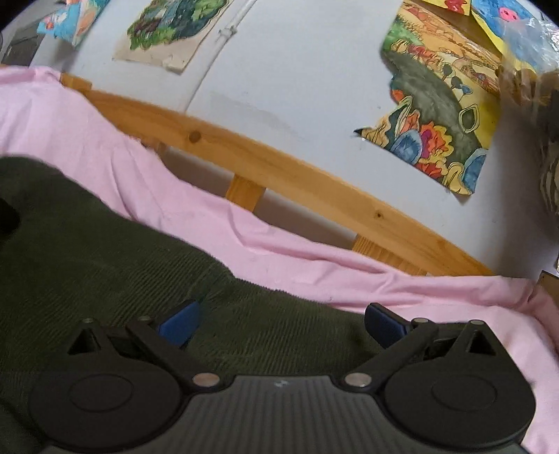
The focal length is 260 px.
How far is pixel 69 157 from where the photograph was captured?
0.264m

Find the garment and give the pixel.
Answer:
(105, 251)

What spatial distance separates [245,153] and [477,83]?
48.4 centimetres

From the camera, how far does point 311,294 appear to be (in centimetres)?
26.9

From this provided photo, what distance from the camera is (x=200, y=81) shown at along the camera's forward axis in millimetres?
440

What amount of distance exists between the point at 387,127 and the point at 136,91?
557mm

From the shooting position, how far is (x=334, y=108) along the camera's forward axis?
1.340 feet

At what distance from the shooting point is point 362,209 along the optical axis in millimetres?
358

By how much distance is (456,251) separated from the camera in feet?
1.103

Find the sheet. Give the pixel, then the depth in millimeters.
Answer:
(314, 265), 310 millimeters

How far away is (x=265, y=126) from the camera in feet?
1.425

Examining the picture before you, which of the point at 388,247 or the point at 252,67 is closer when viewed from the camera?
the point at 388,247

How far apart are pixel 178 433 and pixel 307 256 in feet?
0.987

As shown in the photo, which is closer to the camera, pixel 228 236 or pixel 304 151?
pixel 228 236

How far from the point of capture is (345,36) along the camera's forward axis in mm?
376

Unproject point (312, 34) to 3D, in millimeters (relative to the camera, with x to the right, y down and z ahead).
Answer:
(56, -410, 387)

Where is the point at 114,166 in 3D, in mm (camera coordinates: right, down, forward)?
(-250, -112, 309)

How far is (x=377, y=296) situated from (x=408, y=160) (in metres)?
0.263

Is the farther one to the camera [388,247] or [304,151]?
[304,151]
